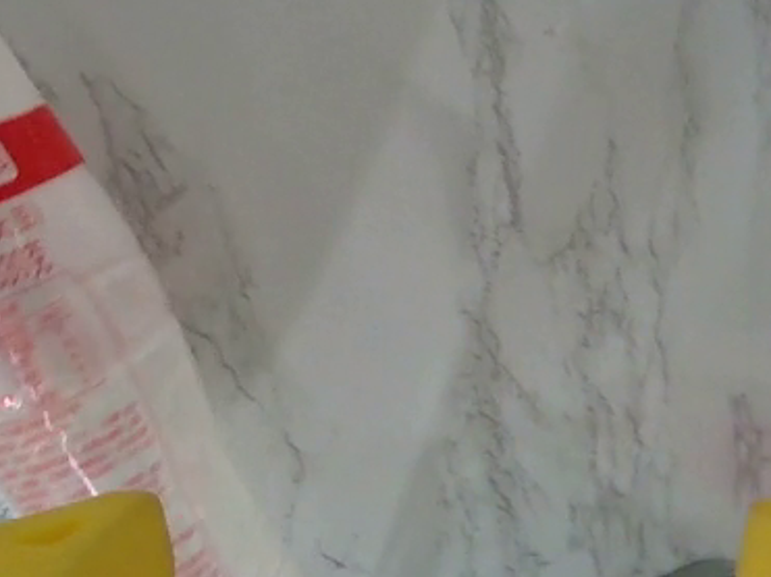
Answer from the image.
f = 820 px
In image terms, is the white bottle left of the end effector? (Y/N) Y.
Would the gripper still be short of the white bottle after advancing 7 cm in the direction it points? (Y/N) N.
